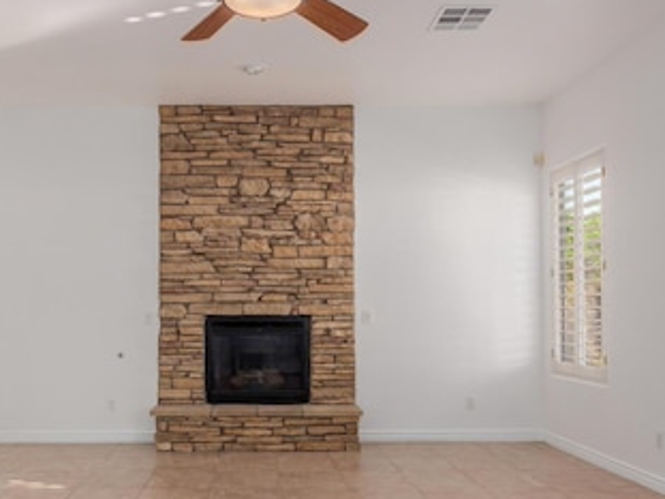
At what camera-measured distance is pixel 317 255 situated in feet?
21.1

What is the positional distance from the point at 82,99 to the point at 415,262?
3361 millimetres

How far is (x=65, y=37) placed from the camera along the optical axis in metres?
4.67

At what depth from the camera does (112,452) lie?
5.66 metres

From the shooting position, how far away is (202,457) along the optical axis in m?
5.58

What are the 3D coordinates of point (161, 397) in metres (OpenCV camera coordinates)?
(-1.57, 1.35, 6.10)

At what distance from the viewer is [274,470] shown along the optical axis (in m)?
5.14

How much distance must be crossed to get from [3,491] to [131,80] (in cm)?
330

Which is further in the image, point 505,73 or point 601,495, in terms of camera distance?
point 505,73

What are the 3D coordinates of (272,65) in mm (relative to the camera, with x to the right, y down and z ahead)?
(-478, -1395, 5424)

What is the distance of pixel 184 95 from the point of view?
6.08m

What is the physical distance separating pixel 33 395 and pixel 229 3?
14.5 feet

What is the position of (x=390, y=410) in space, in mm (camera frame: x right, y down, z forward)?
(519, 1492, 6382)

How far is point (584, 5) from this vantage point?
4623mm

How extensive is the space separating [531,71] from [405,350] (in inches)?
101

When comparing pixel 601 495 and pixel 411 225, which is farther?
pixel 411 225

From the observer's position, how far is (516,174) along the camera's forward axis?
6.75 meters

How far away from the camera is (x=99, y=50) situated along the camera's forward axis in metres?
4.94

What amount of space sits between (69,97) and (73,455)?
3.11 meters

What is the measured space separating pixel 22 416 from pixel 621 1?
223 inches

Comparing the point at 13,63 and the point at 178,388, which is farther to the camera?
the point at 178,388
